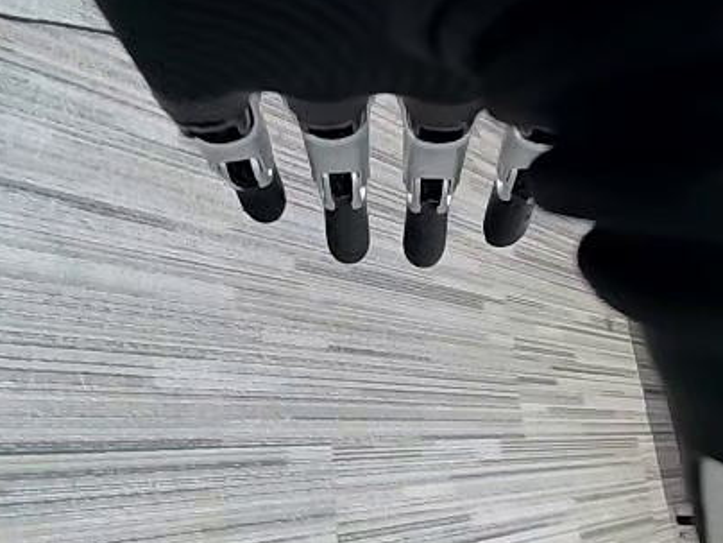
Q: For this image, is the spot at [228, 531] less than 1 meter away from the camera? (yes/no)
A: yes
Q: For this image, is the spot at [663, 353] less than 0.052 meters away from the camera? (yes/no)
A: no
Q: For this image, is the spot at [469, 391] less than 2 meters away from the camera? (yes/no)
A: yes
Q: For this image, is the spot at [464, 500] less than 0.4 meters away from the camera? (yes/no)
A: no
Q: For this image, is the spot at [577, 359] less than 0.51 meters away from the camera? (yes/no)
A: no
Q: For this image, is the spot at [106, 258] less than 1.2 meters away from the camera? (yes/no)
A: yes
